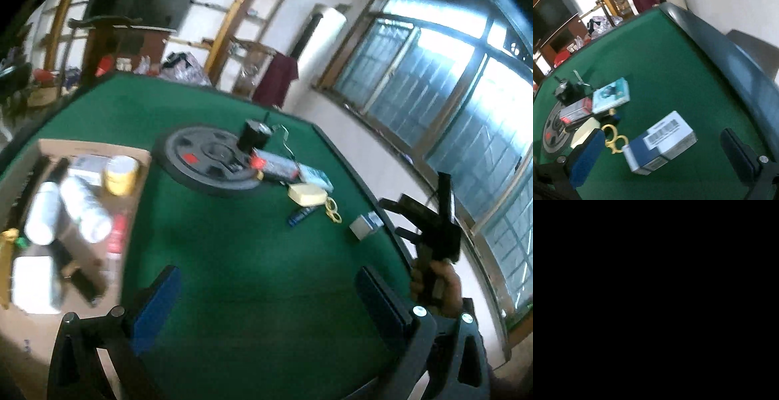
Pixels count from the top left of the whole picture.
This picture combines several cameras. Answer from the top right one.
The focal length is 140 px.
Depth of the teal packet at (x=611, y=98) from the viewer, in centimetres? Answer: I'd say 23.7 centimetres.
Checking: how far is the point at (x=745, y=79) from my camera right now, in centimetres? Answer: 16.7 centimetres, roughly.
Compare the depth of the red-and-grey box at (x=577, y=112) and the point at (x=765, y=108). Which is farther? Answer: My answer is the red-and-grey box at (x=577, y=112).
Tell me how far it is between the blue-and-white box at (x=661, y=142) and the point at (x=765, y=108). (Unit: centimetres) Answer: Approximately 13.5 centimetres.
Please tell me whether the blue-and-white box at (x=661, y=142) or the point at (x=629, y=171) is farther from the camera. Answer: The point at (x=629, y=171) is further away.
